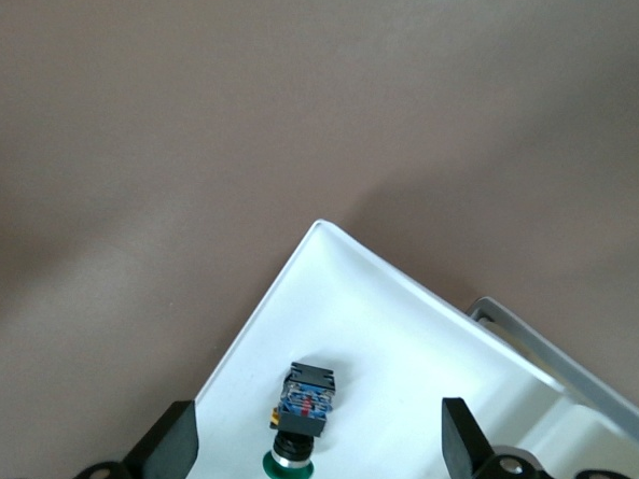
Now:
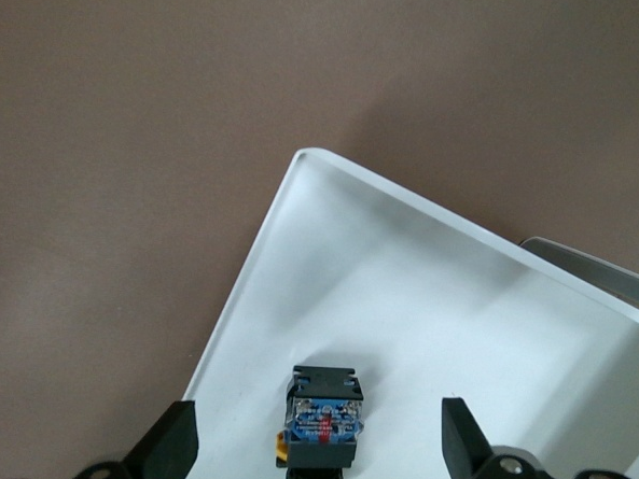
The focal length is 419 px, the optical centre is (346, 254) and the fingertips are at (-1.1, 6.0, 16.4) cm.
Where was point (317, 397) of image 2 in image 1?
[305, 383]
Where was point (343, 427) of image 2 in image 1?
[318, 407]
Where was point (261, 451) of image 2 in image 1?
[261, 416]
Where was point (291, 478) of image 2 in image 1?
[278, 438]
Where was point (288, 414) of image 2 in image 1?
[283, 392]
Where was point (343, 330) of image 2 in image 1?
[330, 343]
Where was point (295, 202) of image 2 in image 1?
[309, 254]
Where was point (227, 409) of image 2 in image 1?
[241, 385]
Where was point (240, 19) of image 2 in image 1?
[291, 117]
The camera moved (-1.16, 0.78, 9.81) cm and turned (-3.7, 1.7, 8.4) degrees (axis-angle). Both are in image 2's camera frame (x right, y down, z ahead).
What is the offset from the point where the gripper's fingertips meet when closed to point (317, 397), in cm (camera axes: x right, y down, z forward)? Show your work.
In image 1: (305, 383)
Lens distortion: small
With the camera's turn undone = (305, 383) rotated by (3.7, -1.7, -8.4) degrees = (310, 360)
Parallax in y = 360 − 397 = -37 px
Pixels from centre = 360 − 254 = 106 px
Depth = (focal length × move down − pixels from centre × move ahead) / parallax = (419 × 0.78 − 106 × 9.81) / (-37) = (326.82 − 1039.86) / (-37) = -713.04 / (-37) = 19.3 cm
Right of the camera = (x − centre x) × depth / focal length = (317 − 346) × 19.3 / 419 = -1.3 cm
Down from the camera = (y − centre y) × depth / focal length = (397 − 254) × 19.3 / 419 = 6.6 cm
From the fingertips = (right, down, depth) − fingertips = (-1.3, 6.6, 19.3) − (-1.1, 6.0, 16.4) = (-0.2, 0.6, 2.9) cm
Would closing now pinch that exact spot? no
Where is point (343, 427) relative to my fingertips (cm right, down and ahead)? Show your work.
In image 1: (318, 407)
Lens distortion: small
With the camera's turn undone = (318, 407) rotated by (3.7, -1.7, -8.4) degrees = (327, 381)
Parallax in y = 381 − 427 = -46 px
Pixels from centre = 381 − 254 = 127 px
Depth = (focal length × move down − pixels from centre × move ahead) / parallax = (419 × 0.78 − 127 × 9.81) / (-46) = (326.82 − 1245.87) / (-46) = -919.05 / (-46) = 20.0 cm
Right of the camera = (x − centre x) × depth / focal length = (343 − 346) × 20.0 / 419 = -0.1 cm
Down from the camera = (y − centre y) × depth / focal length = (427 − 254) × 20.0 / 419 = 8.3 cm
From the fingertips = (right, down, depth) − fingertips = (-0.1, 8.3, 20.0) − (-1.1, 6.0, 16.4) = (1.0, 2.3, 3.6) cm
Would closing now pinch that exact spot? no
